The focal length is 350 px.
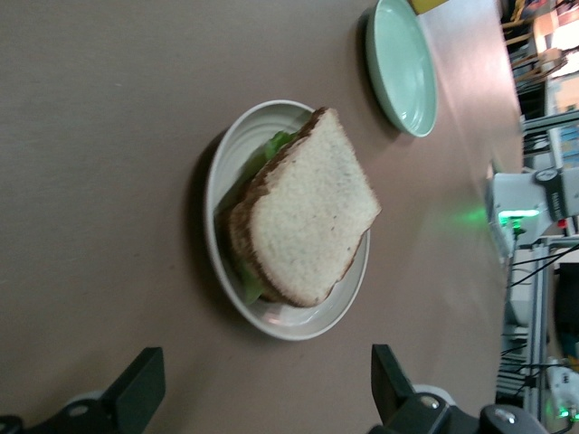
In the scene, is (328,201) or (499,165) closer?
(328,201)

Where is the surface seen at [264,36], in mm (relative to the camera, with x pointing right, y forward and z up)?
(-26, 323, 171)

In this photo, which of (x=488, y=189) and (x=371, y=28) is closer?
(x=371, y=28)

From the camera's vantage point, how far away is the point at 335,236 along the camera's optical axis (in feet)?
0.916

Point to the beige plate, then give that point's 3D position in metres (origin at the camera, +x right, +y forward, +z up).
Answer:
[308, 325], at (0.014, 0.305, -0.091)

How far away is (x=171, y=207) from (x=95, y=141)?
61mm

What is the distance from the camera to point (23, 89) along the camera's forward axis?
182 mm

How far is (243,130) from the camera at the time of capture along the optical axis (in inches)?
10.82

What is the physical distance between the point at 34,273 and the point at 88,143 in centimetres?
7.7

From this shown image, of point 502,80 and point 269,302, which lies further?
point 502,80

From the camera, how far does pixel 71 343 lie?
0.611 feet

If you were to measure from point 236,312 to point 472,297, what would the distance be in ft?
1.956

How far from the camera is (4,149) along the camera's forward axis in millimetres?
174

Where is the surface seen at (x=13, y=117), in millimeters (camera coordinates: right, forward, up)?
(-143, 178, 53)

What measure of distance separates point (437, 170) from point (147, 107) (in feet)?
1.728

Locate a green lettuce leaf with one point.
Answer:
(280, 143)

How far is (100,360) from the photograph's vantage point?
0.196 m

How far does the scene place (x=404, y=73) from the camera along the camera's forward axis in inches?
21.38

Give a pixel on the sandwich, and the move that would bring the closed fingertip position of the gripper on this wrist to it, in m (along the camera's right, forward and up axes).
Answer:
(312, 207), offset (0.026, 0.101, 0.072)

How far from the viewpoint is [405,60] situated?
550mm
